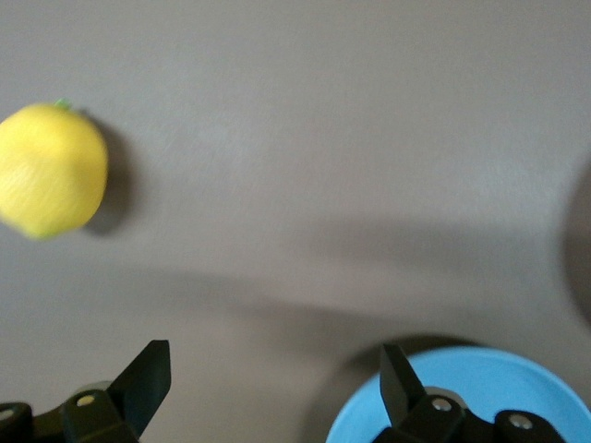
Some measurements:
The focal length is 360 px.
The lemon located at <52, 171> lies roughly 16.3 cm from the fingertips.
